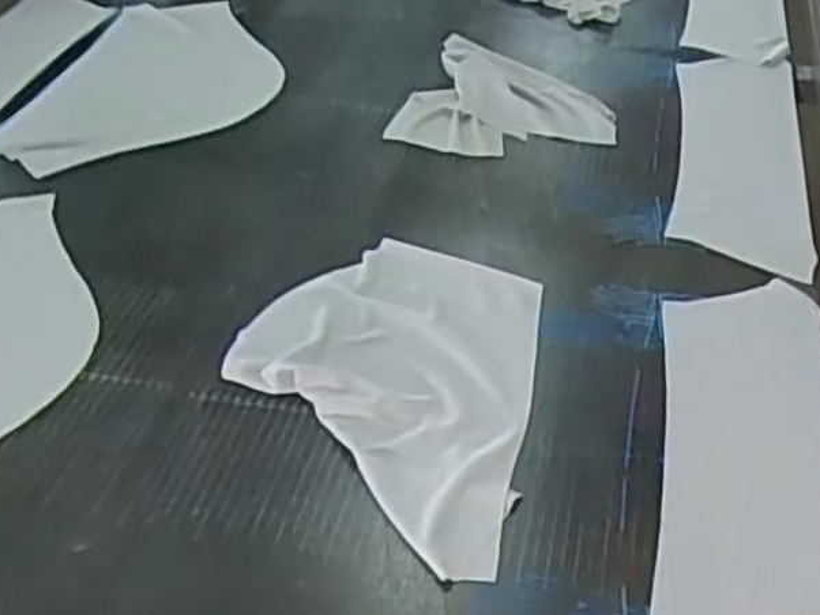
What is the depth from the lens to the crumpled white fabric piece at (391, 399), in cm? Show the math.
Opposite edges: (438, 251), (438, 579)
Actual size across the view ≈ 28.0 cm
Size in pixels = 579 - 251 = 328 px
Focal length ≈ 980 px
Depth = focal length * actual size / size in pixels = 980 * 28.0 / 328 = 83.7 cm
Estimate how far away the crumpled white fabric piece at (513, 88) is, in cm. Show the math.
Opposite edges: (408, 96), (616, 143)
Actual size across the view ≈ 25.9 cm
Size in pixels = sqrt((616 - 408)^2 + (143 - 96)^2) = 213 px
Depth = focal length * actual size / size in pixels = 980 * 25.9 / 213 = 119.2 cm
